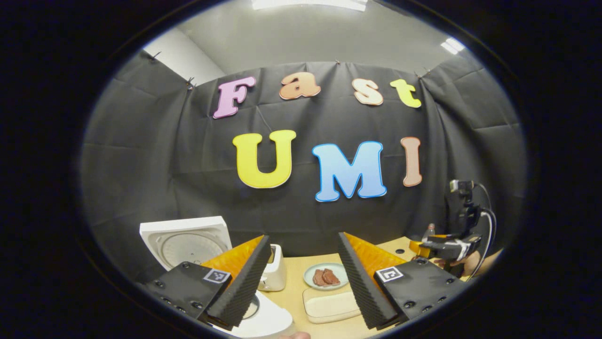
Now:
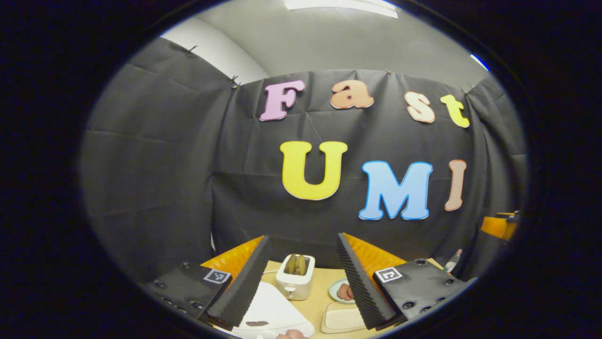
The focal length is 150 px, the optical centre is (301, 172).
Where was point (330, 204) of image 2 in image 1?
[286, 190]
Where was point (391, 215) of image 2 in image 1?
[348, 195]
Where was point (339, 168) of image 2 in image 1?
[289, 154]
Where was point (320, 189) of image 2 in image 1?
[274, 176]
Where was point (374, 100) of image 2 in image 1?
[321, 88]
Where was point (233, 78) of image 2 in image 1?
[189, 80]
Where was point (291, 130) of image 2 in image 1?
[243, 124]
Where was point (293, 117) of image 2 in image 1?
[244, 111]
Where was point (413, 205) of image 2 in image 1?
[368, 183]
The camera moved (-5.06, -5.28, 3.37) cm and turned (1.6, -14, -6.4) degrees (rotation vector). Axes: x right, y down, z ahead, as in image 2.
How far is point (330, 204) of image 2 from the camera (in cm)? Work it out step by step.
Same point in image 1: (286, 190)
Lens distortion: small
With the camera's turn undone = (286, 190) rotated by (-1.6, 14, 6.4) degrees = (321, 195)
Disparity in x = 321 - 330 = -9 px, too small to triangulate
Depth ~ 70.2 cm
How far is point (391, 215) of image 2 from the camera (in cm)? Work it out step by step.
Same point in image 1: (348, 195)
Lens distortion: too large to triangulate
Depth ~ 61.0 cm
